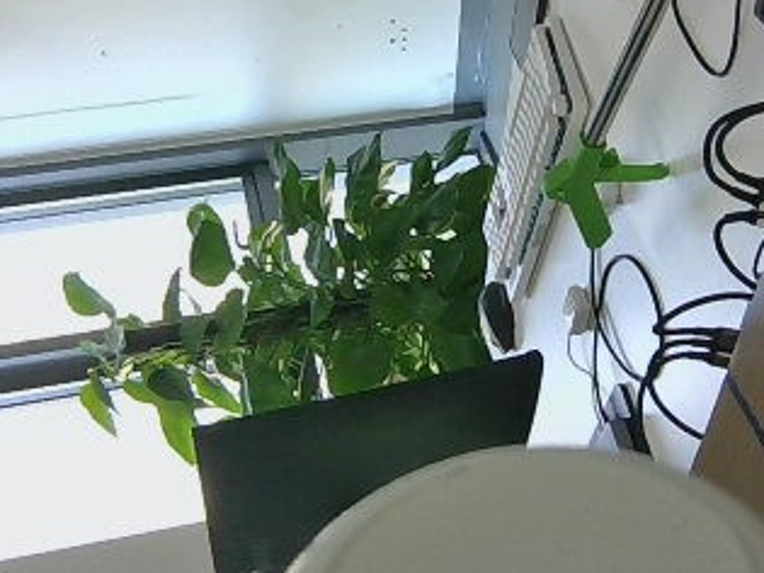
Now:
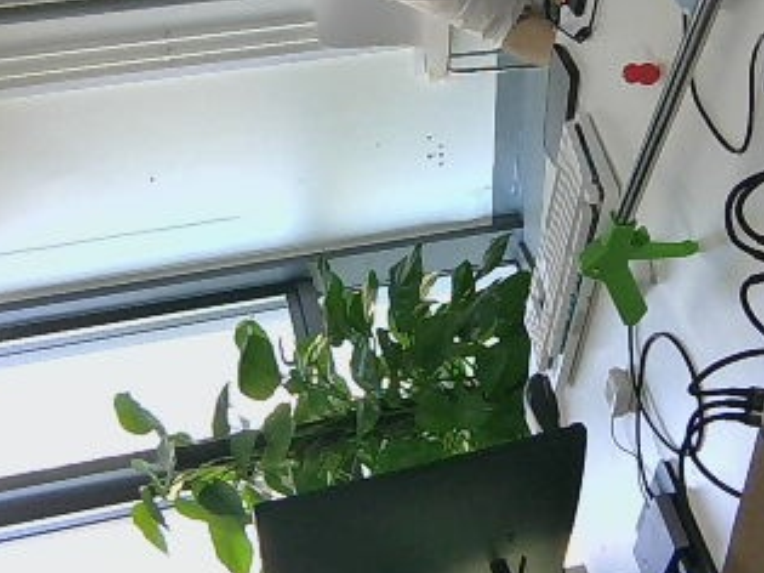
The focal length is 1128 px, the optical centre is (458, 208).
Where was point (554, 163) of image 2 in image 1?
[521, 68]
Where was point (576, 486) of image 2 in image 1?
[529, 415]
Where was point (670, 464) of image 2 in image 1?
[627, 389]
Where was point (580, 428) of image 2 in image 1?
[536, 356]
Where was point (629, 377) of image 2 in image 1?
[589, 297]
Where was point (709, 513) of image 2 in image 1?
[666, 447]
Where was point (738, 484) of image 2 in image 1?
[700, 425]
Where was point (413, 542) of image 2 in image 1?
[357, 465]
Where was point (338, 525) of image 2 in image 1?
[278, 449]
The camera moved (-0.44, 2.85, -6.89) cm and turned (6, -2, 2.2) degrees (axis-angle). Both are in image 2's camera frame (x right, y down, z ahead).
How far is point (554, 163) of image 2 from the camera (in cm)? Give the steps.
Match in image 1: (521, 68)
Lens distortion: small
With the camera's turn undone = (521, 68) rotated by (-6, 2, -2.2) degrees = (557, 184)
Disparity in y = 184 - 163 = 21 px
Pixels from centre = 184 - 208 = -24 px
Depth = (focal length * move down - pixels from centre * move ahead) / disparity = (1128 * 2.85 - (-24) * (-6.89)) / 21 = (3214.8 - 165.36) / 21 = 3049.44 / 21 = 145.2 cm
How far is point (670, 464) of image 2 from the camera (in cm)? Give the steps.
Match in image 1: (627, 389)
Lens distortion: small
With the camera's turn undone = (627, 389) rotated by (-6, 2, -2.2) degrees = (681, 507)
Disparity in y = 507 - 464 = 43 px
Pixels from centre = 507 - 208 = 299 px
Depth = (focal length * move down - pixels from centre * move ahead) / disparity = (1128 * 2.85 - 299 * (-6.89)) / 43 = (3214.8 - (-2060.11)) / 43 = 5274.91 / 43 = 122.7 cm
